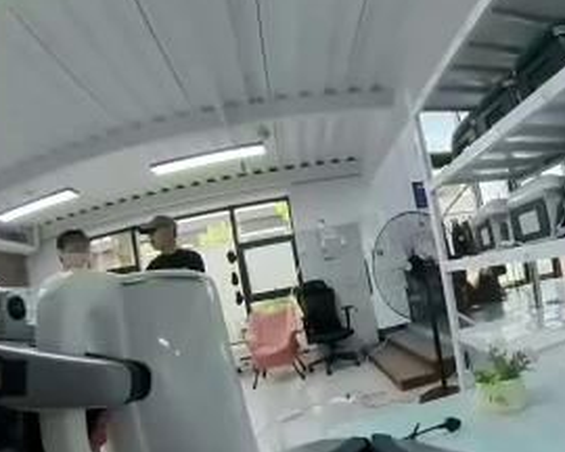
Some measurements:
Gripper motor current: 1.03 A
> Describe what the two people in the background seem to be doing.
Standing near each other, perhaps talking
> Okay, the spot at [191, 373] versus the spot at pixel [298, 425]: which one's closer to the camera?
the spot at [191, 373]
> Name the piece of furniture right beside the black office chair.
The pink armchair
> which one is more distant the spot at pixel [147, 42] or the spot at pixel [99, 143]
the spot at pixel [99, 143]
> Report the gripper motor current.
1.03 A
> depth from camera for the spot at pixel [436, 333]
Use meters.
2.00m
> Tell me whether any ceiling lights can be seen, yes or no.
Yes, there are.
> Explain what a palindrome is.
A palindrome is a word or phrase that reads the same forwards and backwards.
